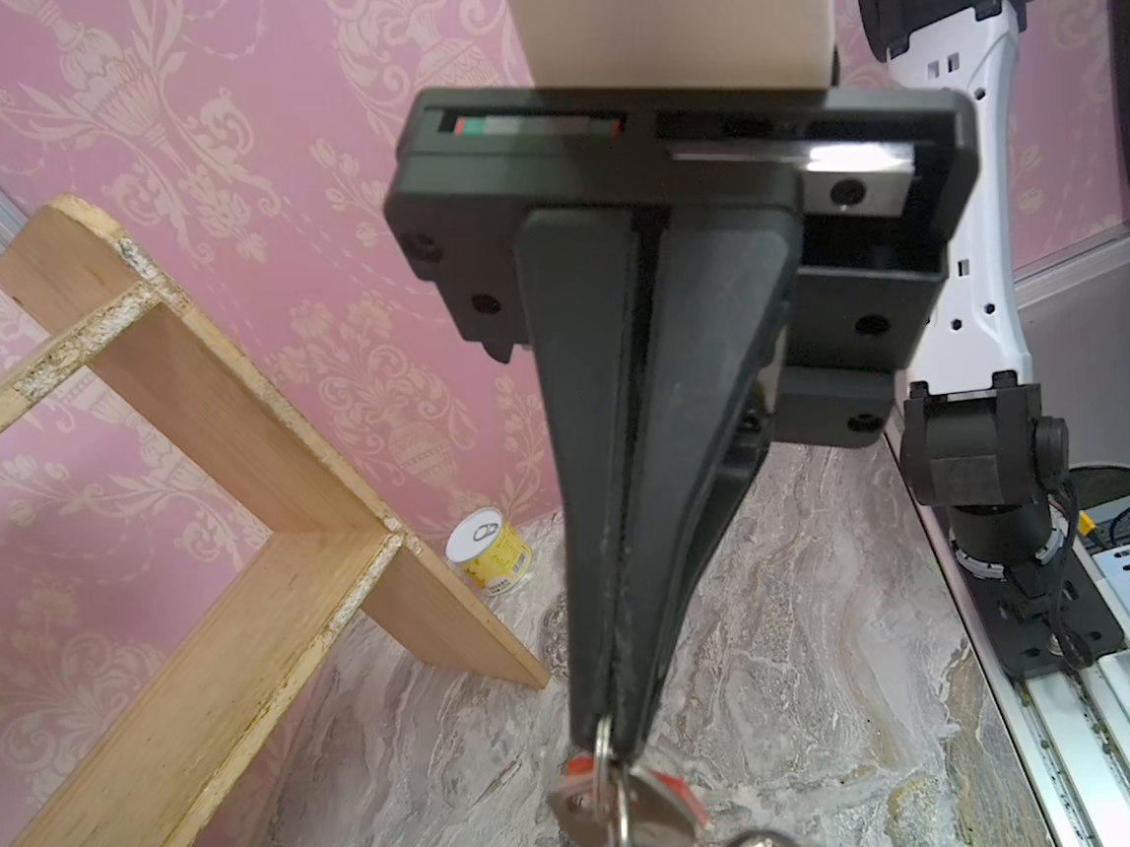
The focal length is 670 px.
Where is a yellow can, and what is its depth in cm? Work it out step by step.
Position in the image: (491, 554)
Endpoints: (462, 520), (514, 585)
Apparent size = √((514 − 462)² + (585 − 520)²) = 83 px
Real size ≈ 9.2 cm
Depth = focal length × real size ÷ apparent size = 670 × 9.2 ÷ 83 = 74.3 cm
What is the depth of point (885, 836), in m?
0.406
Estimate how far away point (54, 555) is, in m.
0.633
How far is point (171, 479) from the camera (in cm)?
76.4
